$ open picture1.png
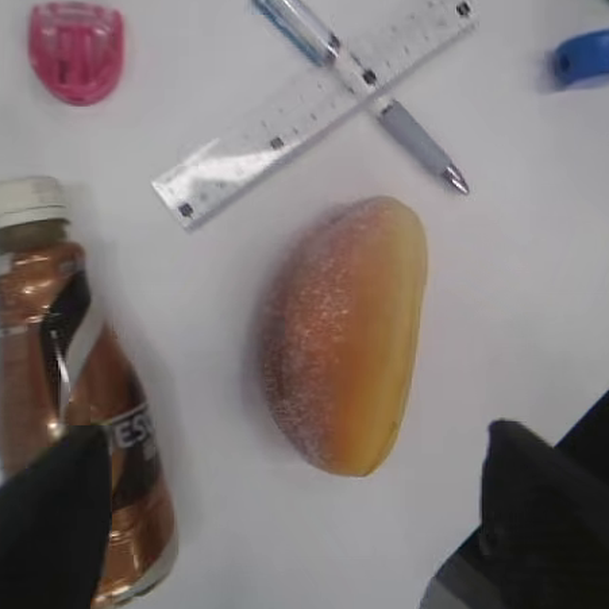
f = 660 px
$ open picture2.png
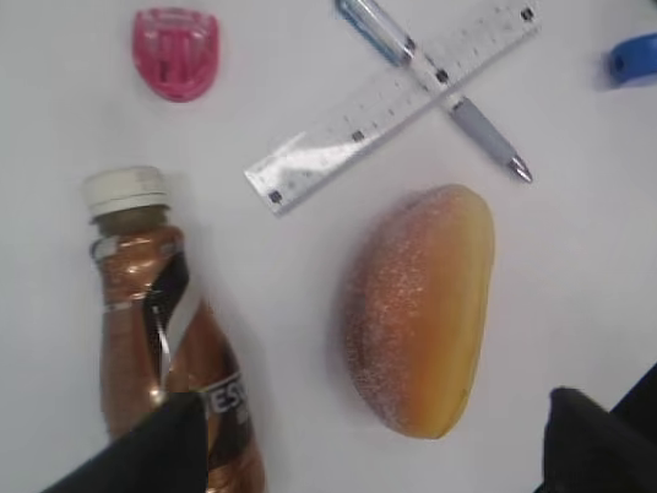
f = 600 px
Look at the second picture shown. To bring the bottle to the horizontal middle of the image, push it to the right.
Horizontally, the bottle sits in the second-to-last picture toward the left.
